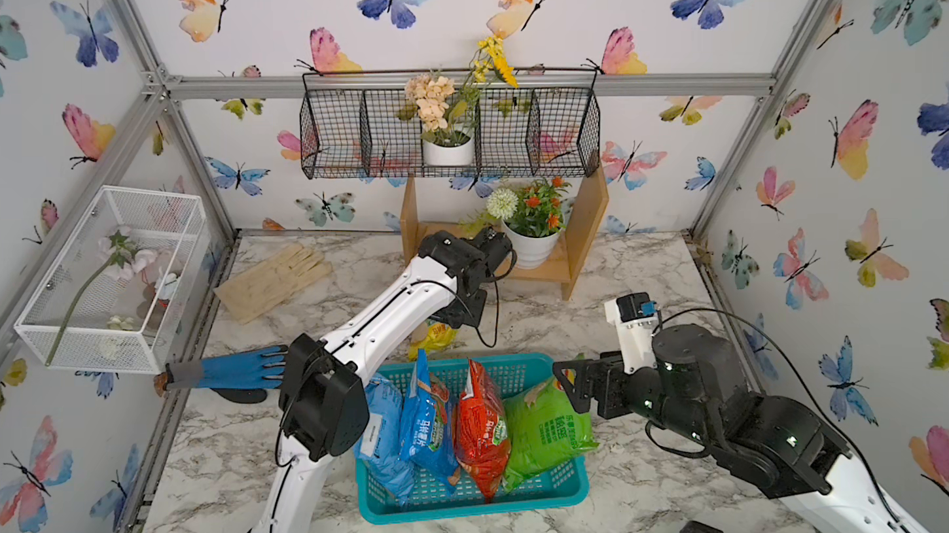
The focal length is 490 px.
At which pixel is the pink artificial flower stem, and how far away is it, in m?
(124, 257), 0.761 m
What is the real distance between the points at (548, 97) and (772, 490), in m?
0.748
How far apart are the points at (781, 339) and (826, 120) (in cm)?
40.5
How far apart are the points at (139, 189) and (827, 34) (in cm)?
117.0
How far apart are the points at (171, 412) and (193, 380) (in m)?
0.104
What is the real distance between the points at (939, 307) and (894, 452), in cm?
21.5
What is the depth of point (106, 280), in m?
0.757
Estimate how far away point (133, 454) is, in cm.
90.3
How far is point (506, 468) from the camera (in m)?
0.812
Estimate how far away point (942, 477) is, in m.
0.654
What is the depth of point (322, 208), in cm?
121.2
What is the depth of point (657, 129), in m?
1.034
